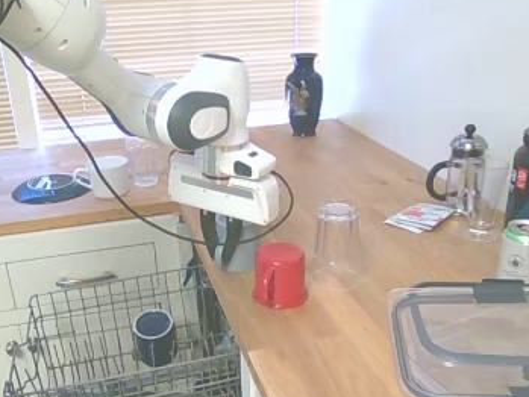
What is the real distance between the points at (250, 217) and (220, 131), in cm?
16.0
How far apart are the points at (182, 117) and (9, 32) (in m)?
0.26
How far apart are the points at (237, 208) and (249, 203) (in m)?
0.03
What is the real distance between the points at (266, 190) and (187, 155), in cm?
16.5
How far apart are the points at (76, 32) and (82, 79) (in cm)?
16.4
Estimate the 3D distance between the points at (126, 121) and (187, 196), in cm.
17.9
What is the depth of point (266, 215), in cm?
92.3
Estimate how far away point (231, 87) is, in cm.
86.6
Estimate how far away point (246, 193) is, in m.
0.93
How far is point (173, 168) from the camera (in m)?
1.00
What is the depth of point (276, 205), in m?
0.94
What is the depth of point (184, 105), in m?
0.81
